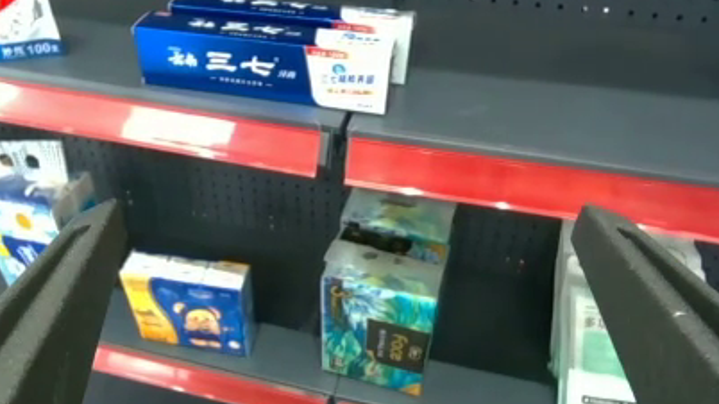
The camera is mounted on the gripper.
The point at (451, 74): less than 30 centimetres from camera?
No
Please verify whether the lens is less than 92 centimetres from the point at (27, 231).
Yes
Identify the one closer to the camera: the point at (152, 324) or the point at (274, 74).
The point at (274, 74)
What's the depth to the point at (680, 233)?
46.9 centimetres
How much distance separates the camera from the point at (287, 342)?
80.7 centimetres
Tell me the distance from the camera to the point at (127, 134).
52.6 centimetres
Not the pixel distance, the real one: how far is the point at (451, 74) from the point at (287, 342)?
43.0 centimetres
